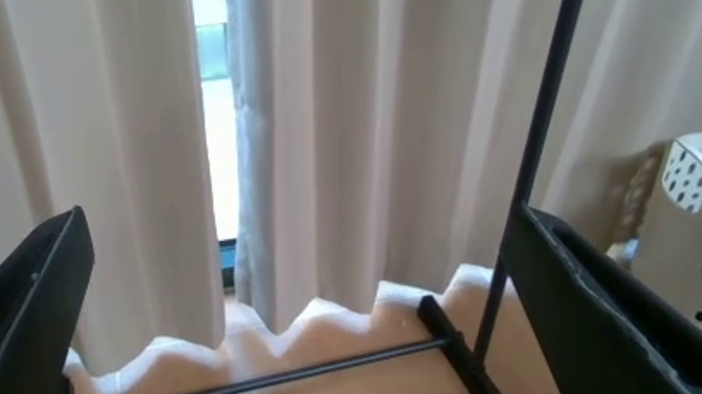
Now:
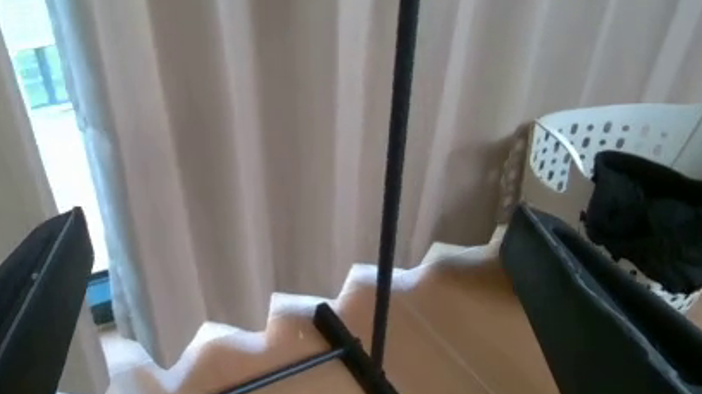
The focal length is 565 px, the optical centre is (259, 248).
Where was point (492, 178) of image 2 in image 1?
[616, 193]
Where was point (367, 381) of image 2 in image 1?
[466, 372]
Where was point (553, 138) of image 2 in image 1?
[690, 159]
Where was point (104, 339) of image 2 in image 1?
[225, 300]
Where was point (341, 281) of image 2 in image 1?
[449, 277]
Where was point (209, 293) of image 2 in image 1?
[323, 272]
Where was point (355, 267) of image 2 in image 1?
[462, 267]
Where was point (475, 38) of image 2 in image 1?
[619, 53]
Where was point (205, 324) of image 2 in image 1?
[315, 300]
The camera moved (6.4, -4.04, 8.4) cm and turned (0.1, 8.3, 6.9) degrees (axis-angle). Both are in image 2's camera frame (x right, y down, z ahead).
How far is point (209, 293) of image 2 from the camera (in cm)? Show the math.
Same point in image 1: (323, 272)
Lens distortion: small
Without the rotation = (323, 272) rotated by (-0.1, -8.3, -6.9) degrees = (244, 270)
Parallax in x = 244 - 209 = 35 px
Pixels from centre = 244 - 259 = -15 px
Depth = (focal length * move right - pixels from centre * move ahead) / parallax = (565 * 6.4 - (-15) * 8.4) / 35 = (3616 - (-126)) / 35 = 3742 / 35 = 106.9 cm
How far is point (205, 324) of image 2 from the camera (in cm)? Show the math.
Same point in image 1: (315, 300)
Lens distortion: small
Without the rotation = (315, 300) rotated by (-0.1, -8.3, -6.9) degrees = (239, 299)
Parallax in x = 239 - 205 = 34 px
Pixels from centre = 239 - 259 = -20 px
Depth = (focal length * move right - pixels from centre * move ahead) / parallax = (565 * 6.4 - (-20) * 8.4) / 34 = (3616 - (-168)) / 34 = 3784 / 34 = 111.3 cm
